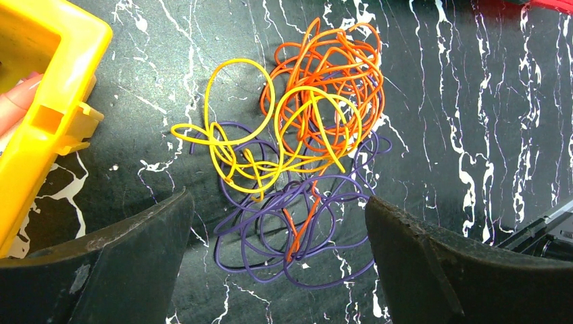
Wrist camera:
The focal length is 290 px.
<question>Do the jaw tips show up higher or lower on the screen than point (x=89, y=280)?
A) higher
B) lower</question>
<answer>A</answer>
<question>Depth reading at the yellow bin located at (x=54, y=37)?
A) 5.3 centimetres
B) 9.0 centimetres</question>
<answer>B</answer>
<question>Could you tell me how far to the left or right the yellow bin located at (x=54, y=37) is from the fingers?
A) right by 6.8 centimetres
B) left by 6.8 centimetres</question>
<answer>B</answer>
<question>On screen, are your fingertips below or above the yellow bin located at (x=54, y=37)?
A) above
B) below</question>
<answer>B</answer>
